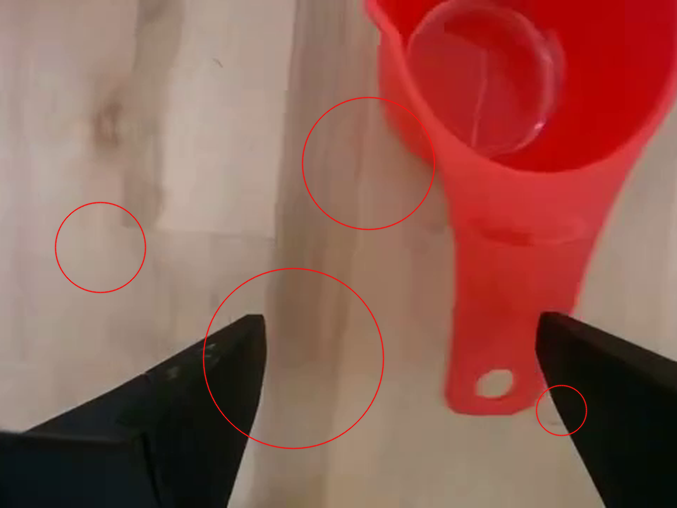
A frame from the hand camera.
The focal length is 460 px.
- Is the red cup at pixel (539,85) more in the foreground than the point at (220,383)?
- No
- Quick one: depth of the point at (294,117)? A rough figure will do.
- 14 centimeters
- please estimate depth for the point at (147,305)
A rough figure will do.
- 14 centimeters
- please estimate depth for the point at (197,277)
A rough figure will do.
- 14 centimeters
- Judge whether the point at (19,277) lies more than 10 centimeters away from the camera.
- Yes
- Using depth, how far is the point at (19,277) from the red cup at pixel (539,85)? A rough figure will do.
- 16 centimeters
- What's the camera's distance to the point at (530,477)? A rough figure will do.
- 16 centimeters
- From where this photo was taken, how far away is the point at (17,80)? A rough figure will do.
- 14 centimeters
